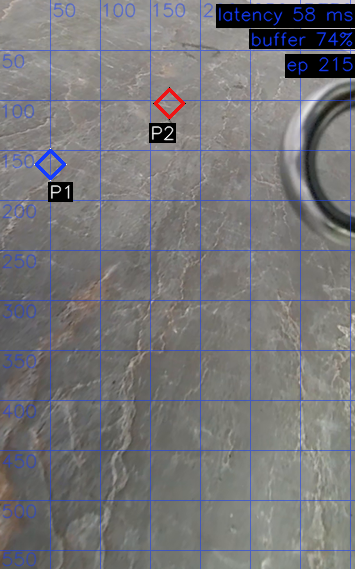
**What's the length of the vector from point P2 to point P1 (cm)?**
A string stretched from point P2 to point P1 would measure 12.4 cm.

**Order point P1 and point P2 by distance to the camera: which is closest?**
Of point P1 and point P2, the lower depth value goes to point P1.

